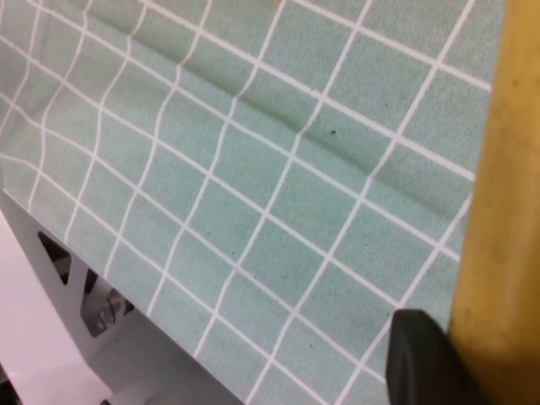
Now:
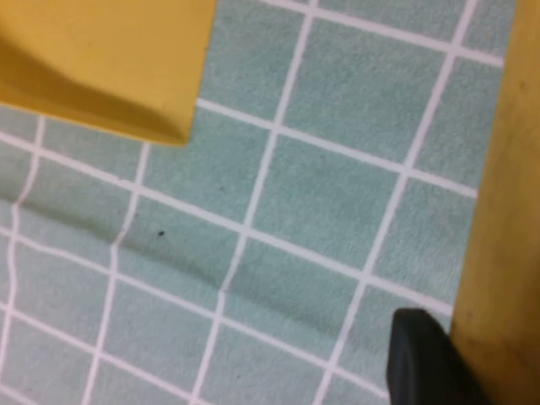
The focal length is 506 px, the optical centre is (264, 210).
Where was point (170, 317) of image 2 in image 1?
[324, 194]
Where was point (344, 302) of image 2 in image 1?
[461, 198]
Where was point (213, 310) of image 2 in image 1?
[358, 192]
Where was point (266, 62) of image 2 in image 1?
[442, 14]
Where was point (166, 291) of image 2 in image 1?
[326, 174]
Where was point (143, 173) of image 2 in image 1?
[330, 85]
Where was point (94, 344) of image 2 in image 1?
[263, 207]
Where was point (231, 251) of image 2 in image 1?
[382, 150]
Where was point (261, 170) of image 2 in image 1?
[420, 92]
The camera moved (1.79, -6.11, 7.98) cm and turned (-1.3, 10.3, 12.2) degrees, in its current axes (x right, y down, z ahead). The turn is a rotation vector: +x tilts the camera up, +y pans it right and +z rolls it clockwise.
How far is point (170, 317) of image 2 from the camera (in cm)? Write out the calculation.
In image 1: (324, 194)
Lens distortion: small
Without the rotation = (324, 194) rotated by (1.3, -10.3, -12.2) degrees = (227, 180)
Shift in y = 180 - 317 = -137 px
Pixels from centre = 180 - 210 = -30 px
Depth = (focal length × move down - pixels from centre × move ahead) / shift = (506 × (-6.11) - (-30) × 7.98) / (-137) = (-3091.66 - (-239.4)) / (-137) = -2852.26 / (-137) = 20.8 cm
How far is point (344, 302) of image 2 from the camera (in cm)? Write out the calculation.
In image 1: (461, 198)
Lens distortion: small
Without the rotation = (461, 198) rotated by (1.3, -10.3, -12.2) degrees = (355, 157)
Shift in y = 157 - 302 = -145 px
Pixels from centre = 157 - 210 = -53 px
Depth = (focal length × move down - pixels from centre × move ahead) / shift = (506 × (-6.11) - (-53) × 7.98) / (-145) = (-3091.66 - (-422.94)) / (-145) = -2668.72 / (-145) = 18.4 cm
